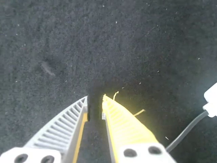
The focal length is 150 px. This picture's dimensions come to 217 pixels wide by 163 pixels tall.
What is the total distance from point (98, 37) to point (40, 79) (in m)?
0.063

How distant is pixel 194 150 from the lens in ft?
0.473

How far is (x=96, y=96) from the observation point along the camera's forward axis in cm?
13.8

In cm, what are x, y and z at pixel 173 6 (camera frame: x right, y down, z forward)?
(6.3, -6.6, 14.1)

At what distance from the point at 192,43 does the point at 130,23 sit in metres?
0.060

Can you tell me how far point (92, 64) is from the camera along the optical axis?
138 millimetres

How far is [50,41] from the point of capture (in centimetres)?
13.5

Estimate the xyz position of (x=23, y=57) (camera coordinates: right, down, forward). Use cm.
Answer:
(-7.0, -1.9, 13.4)

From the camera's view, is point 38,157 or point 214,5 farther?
point 214,5

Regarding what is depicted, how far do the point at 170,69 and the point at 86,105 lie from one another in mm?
84

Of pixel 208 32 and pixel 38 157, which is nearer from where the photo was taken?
pixel 38 157

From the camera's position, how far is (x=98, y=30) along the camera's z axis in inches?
5.40

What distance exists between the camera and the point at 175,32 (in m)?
0.142

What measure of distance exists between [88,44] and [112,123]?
0.243 ft

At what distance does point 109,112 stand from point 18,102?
8.3 cm

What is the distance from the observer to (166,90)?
0.467 ft

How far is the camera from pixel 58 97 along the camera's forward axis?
0.447 ft

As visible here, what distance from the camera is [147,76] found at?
0.141 m

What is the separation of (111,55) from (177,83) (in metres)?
0.066

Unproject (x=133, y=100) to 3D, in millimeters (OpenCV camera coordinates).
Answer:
(26, 19, 140)

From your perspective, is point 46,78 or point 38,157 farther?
point 46,78
